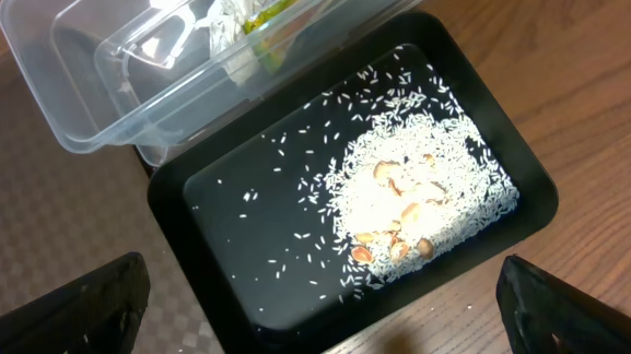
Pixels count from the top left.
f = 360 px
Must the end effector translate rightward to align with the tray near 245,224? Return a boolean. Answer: false
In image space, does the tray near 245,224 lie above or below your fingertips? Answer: The tray near 245,224 appears above the fingertips in the camera image.
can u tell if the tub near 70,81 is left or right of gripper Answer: Left, that's it.
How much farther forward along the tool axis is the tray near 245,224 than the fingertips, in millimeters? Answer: About 187 millimeters.
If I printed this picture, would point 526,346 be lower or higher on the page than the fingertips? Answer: Point 526,346 is lower in the picture.
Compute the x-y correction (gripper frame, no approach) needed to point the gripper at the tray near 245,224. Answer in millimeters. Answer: Shift 65 millimeters left and 113 millimeters down.
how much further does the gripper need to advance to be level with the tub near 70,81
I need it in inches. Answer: Looks like 8.1 inches.
